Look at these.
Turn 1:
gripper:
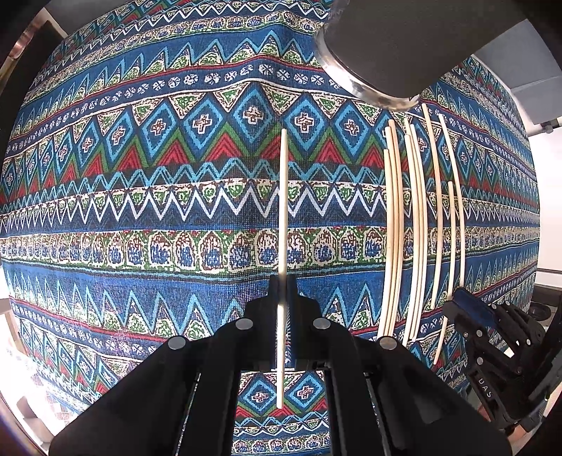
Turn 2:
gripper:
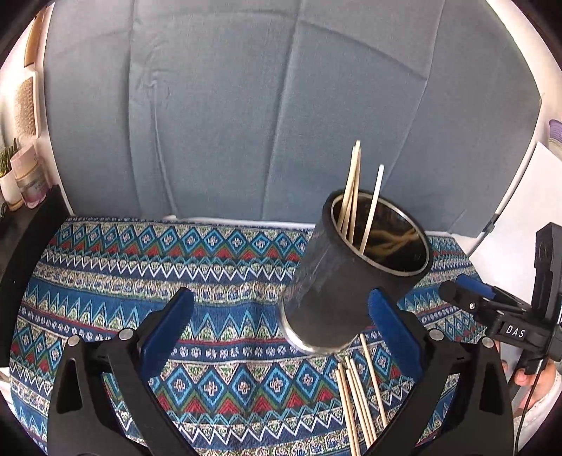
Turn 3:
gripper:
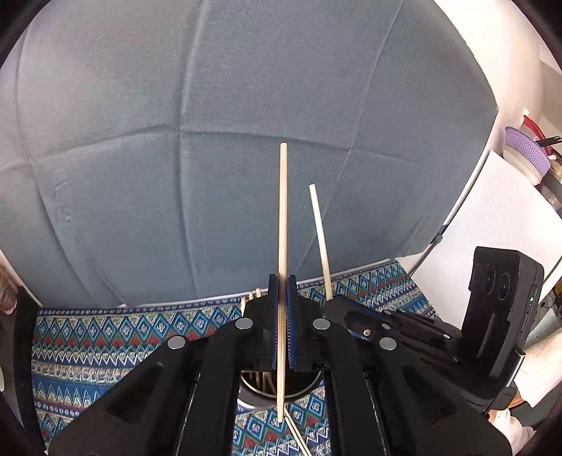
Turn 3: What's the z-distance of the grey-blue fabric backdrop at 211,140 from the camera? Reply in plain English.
The camera is 193 millimetres from the grey-blue fabric backdrop at 211,140.
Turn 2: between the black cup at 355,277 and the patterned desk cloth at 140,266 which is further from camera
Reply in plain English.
The patterned desk cloth is further.
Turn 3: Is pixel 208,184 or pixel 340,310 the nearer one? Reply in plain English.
That's pixel 340,310.
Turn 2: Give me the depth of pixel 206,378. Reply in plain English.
Depth: 181 millimetres.
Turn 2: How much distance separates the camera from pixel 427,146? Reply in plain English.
Its depth is about 295 millimetres.
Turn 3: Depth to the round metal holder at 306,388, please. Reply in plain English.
That's 173 millimetres.
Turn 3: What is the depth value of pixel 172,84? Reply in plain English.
Approximately 141 millimetres.
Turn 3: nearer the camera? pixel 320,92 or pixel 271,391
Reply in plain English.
Pixel 271,391 is nearer.
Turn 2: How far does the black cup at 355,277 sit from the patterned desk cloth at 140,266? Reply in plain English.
Around 277 millimetres.
